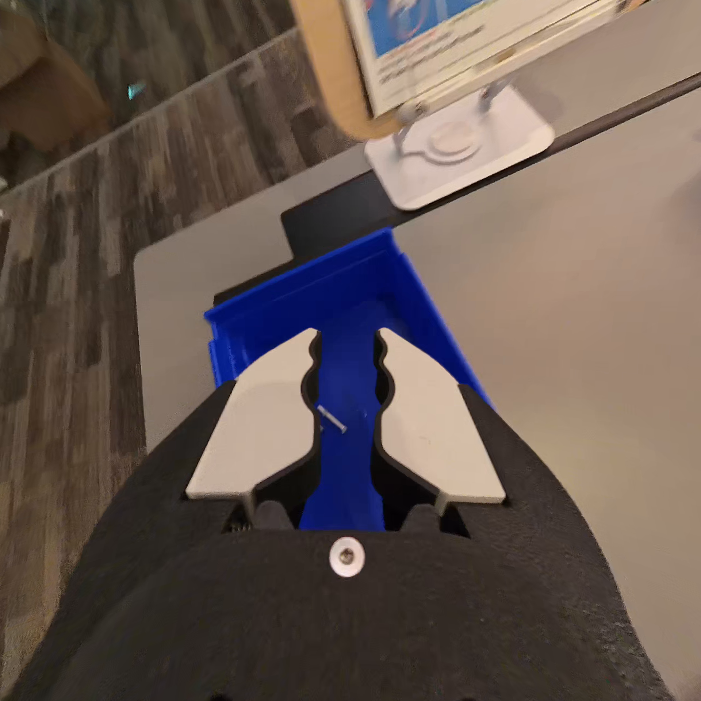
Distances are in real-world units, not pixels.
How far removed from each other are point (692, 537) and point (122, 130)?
319.0cm

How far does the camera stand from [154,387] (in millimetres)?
416

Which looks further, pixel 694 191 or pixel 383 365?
pixel 694 191

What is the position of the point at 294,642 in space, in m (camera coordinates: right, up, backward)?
(-0.008, -0.040, -0.040)

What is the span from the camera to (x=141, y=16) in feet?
8.77

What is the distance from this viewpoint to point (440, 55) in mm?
261

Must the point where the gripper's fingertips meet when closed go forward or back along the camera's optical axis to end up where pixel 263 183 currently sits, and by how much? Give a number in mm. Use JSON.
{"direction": "forward", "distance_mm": 1420}

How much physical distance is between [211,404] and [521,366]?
0.32 meters

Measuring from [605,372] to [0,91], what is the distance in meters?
3.52

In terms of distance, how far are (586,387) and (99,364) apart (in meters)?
1.87

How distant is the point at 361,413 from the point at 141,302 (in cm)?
40.5

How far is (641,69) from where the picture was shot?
39.5cm

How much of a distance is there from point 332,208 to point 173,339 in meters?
0.31

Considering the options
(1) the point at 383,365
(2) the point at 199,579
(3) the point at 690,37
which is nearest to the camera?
(2) the point at 199,579

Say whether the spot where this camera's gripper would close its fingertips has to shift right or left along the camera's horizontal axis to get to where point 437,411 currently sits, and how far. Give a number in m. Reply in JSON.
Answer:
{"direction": "right", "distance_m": 0.026}

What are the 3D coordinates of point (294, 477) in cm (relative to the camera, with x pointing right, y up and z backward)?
(-1.3, -3.0, -6.8)

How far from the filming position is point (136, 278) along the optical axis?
49.6cm

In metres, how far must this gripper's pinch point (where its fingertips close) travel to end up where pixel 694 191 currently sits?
0.46

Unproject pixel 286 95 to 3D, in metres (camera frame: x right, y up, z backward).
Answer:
(-0.383, 1.525, -1.758)

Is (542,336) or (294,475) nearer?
(294,475)

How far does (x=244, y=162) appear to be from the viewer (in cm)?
165.9

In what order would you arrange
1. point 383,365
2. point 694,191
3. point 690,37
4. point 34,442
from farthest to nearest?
1. point 34,442
2. point 690,37
3. point 694,191
4. point 383,365

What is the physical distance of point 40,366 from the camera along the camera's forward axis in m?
1.54

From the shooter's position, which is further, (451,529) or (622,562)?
(622,562)

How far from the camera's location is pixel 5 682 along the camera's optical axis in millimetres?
1074

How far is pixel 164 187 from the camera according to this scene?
5.809 ft

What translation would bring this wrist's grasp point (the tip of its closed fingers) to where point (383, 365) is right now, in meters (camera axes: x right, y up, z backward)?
(0.012, -0.013, 0.042)
